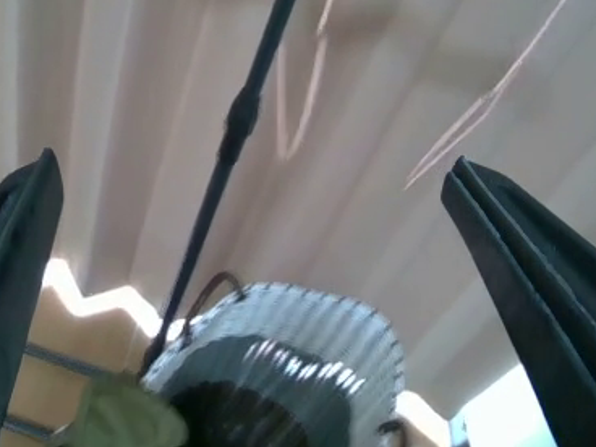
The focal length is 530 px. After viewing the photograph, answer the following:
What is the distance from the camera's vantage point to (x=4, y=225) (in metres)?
0.135

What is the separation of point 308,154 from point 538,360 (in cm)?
84.9

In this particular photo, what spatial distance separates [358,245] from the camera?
3.786 feet

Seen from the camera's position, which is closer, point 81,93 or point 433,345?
point 81,93

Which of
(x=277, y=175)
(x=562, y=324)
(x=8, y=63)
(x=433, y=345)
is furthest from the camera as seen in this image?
(x=433, y=345)

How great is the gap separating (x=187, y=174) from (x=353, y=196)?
0.328 m

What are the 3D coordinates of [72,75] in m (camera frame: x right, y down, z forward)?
(-0.376, -0.248, 0.827)

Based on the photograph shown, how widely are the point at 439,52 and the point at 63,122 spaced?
640mm

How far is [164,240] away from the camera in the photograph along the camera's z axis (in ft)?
3.637

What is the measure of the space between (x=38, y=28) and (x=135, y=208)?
1.311ft

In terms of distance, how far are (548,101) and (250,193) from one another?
53.2cm

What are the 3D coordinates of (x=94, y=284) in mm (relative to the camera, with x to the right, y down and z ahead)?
(-464, 140, 1162)

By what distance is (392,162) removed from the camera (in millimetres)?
1004

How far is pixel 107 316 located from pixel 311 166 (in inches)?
22.23

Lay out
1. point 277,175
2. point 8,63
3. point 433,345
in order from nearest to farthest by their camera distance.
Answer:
point 8,63 → point 277,175 → point 433,345

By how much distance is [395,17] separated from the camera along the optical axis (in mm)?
801

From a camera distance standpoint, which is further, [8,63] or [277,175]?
[277,175]

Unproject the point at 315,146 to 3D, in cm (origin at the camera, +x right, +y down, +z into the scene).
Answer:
(2.8, -13.9, 96.0)

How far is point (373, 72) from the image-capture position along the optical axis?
864 mm

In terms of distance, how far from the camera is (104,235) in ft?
3.549

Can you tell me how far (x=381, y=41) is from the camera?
82.7 centimetres

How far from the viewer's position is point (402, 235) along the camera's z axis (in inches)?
45.02

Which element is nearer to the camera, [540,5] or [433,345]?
[540,5]
